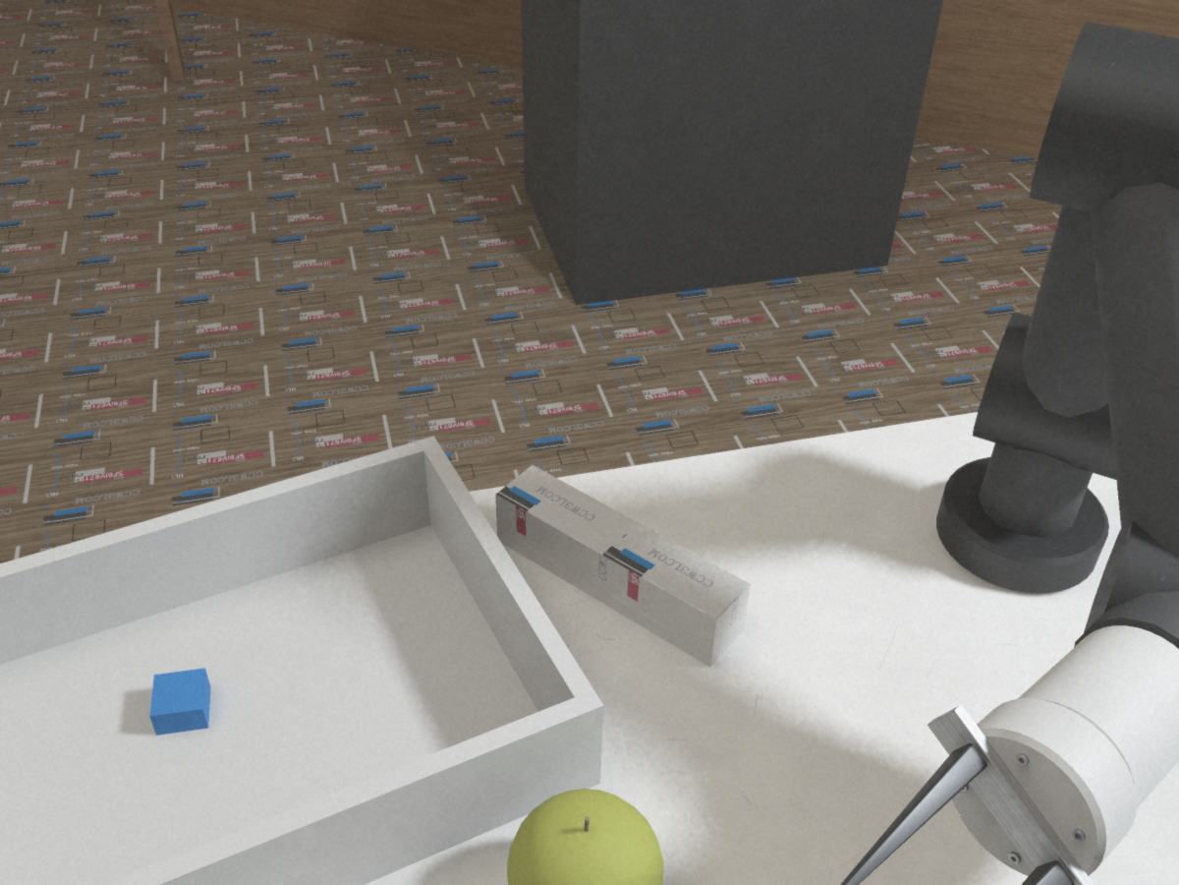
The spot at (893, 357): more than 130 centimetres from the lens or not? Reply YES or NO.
YES
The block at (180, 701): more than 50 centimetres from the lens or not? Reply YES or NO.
YES
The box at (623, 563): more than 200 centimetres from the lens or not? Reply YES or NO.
NO
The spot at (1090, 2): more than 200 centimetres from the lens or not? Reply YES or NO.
YES
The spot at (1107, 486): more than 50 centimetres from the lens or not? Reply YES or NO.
YES
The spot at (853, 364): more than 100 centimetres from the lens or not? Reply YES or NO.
YES
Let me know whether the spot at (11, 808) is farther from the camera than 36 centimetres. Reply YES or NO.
YES
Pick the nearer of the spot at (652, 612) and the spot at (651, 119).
spot at (652, 612)
